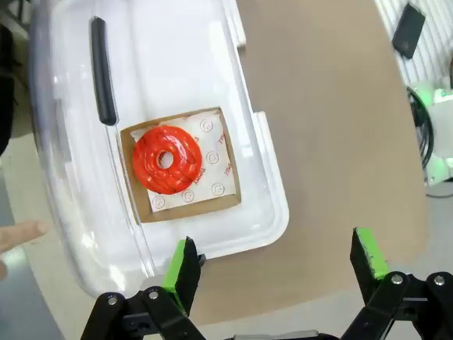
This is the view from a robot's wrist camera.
Compute the depth of the red donut at (164, 138) in camera coordinates. Answer in a sentence. As far as I can tell, the red donut at (164, 138) is 0.352 metres from the camera.
Does the red donut at (164, 138) measure less than 0.15 metres from side to side? Answer yes or no. yes
